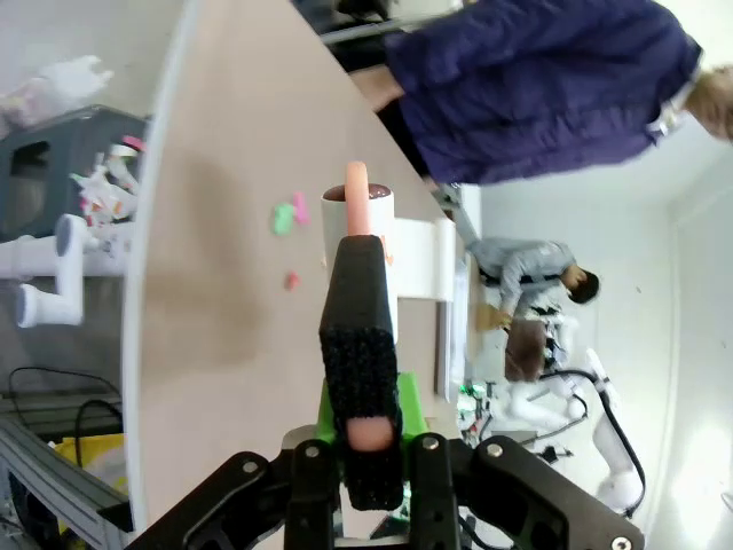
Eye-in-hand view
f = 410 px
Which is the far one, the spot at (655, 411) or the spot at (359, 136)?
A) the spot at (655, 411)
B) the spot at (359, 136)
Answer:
A
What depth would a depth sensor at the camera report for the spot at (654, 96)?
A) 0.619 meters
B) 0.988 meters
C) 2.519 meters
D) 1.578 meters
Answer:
A
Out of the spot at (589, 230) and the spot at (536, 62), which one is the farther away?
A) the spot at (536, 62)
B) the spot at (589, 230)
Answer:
B
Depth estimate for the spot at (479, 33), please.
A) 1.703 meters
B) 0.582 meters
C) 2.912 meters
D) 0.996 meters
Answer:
B
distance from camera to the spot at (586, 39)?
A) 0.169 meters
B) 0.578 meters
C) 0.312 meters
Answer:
B
